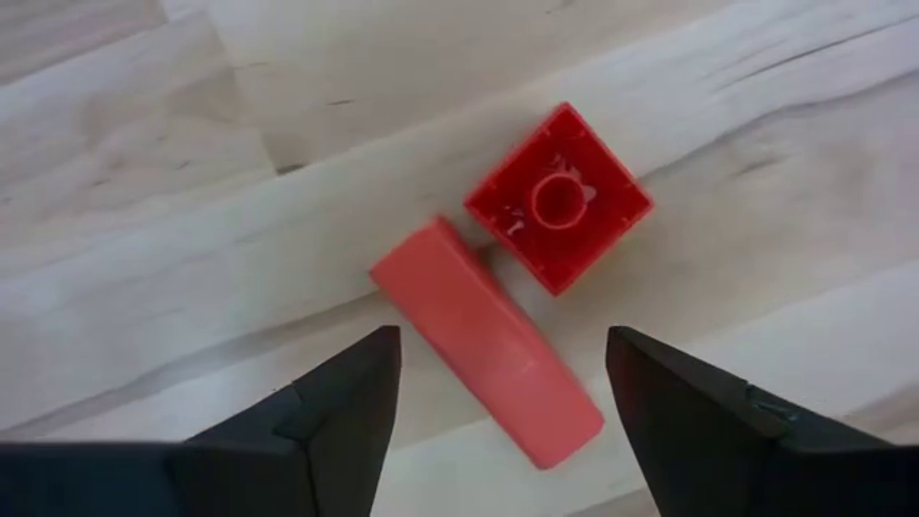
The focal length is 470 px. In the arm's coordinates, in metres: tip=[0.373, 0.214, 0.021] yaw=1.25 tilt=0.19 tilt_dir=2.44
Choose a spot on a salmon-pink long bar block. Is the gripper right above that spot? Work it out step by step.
Salmon-pink long bar block: pixel (486, 341)
Going straight down, the gripper lands at: (499, 329)
Gap right in the image: about -0.004 m
Gap up in the image: about -0.003 m
Image right, in the arm's axes = (cos(yaw), sin(yaw)) = (cos(1.25), sin(1.25)) = (0.315, 0.949)
Image up, in the arm's axes = (-sin(yaw), cos(yaw)) = (-0.949, 0.315)
Move = gap right * image right + gap up * image up = -0.004 * (0.315, 0.949) + (-0.003) * (-0.949, 0.315) = (0.002, -0.005) m
Target = tip + move = (0.373, 0.214) + (0.002, -0.005) = (0.375, 0.209) m
Distance to move = sqrt(0.002^2 + (-0.005)^2) = 0.005 m
Lined up (within 0.02 m)? 0.005 < 0.02, so yes
